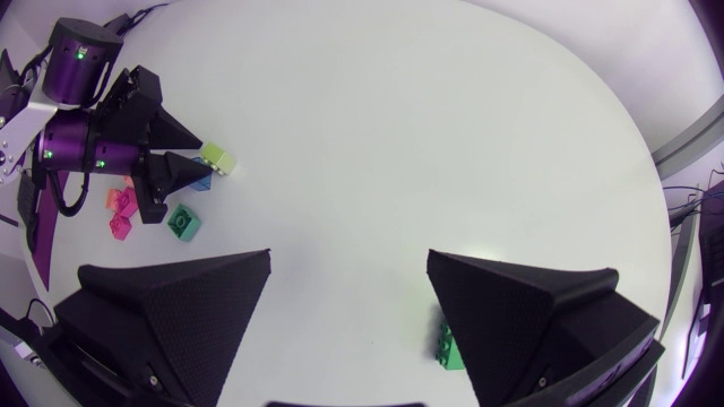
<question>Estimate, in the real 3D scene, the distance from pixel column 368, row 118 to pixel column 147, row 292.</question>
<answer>roughly 11.3 inches</answer>
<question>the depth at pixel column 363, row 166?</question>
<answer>roughly 11.0 inches</answer>
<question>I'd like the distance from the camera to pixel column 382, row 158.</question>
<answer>roughly 11.1 inches</answer>
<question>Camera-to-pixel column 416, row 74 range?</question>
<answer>roughly 12.6 inches</answer>
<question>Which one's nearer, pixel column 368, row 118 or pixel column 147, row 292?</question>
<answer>pixel column 147, row 292</answer>
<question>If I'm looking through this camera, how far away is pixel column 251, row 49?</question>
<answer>roughly 14.0 inches</answer>
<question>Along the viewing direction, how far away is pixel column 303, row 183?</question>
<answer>roughly 10.9 inches</answer>
